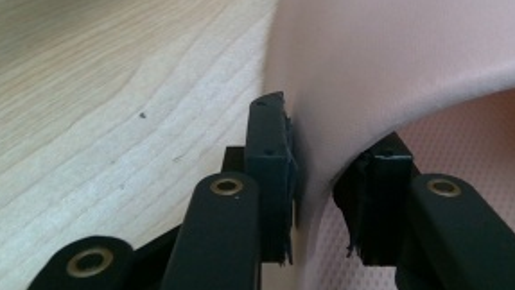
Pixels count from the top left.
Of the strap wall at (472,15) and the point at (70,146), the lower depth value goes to the strap wall at (472,15).
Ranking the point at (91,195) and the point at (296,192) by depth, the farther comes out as the point at (91,195).
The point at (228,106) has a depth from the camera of 14.1 cm.
